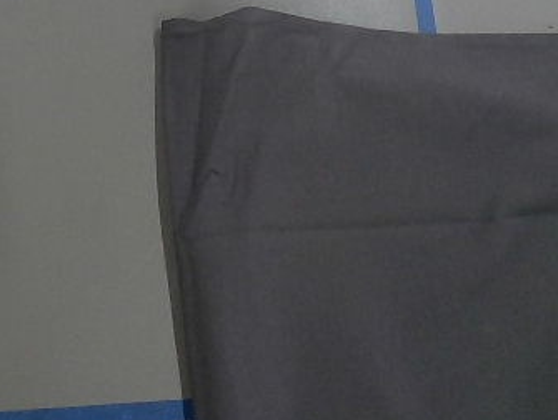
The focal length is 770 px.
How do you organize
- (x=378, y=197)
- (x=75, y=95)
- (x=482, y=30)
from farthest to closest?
(x=482, y=30) → (x=378, y=197) → (x=75, y=95)

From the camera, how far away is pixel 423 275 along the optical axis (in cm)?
38.0

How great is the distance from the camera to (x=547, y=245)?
0.402 metres

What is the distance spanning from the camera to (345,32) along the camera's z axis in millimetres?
400

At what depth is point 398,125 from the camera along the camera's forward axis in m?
0.396

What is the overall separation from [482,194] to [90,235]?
19.5cm

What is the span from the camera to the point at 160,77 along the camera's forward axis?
1.207ft

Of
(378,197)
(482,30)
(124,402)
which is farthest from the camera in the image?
(482,30)

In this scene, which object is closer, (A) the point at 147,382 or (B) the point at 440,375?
(A) the point at 147,382

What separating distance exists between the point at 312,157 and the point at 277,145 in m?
0.018

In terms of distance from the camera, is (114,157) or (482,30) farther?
(482,30)

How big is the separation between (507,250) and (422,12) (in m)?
0.132

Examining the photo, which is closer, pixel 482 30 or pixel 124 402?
pixel 124 402

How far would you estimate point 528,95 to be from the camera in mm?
421

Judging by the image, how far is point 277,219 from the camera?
14.44 inches

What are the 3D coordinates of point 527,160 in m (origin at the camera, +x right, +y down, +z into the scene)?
(0.127, -0.026, 0.411)

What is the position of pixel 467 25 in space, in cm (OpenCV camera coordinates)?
(10.1, -9.9, 42.1)

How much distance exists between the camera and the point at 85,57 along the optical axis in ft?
1.179

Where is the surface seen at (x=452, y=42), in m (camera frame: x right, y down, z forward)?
(0.092, -0.089, 0.416)

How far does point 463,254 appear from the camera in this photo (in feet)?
1.275

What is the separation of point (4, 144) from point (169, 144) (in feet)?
0.246

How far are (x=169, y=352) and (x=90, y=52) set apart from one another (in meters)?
0.145

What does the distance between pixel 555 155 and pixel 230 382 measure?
0.208m
